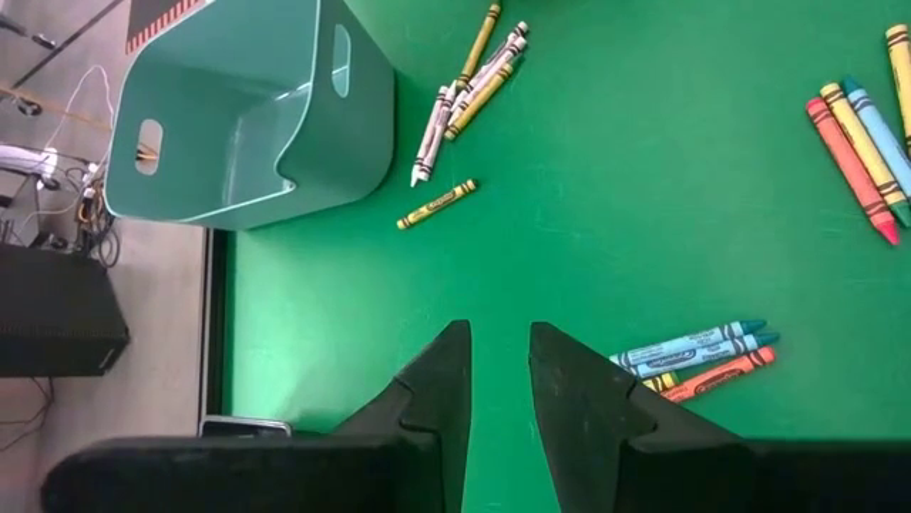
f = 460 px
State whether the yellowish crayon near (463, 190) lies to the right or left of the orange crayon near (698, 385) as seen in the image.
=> left
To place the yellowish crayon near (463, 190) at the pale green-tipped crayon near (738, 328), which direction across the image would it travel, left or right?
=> right
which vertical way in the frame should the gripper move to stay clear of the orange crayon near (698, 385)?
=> up
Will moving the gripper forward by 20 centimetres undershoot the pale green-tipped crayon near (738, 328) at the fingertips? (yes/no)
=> No
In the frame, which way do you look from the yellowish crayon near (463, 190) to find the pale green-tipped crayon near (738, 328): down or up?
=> down
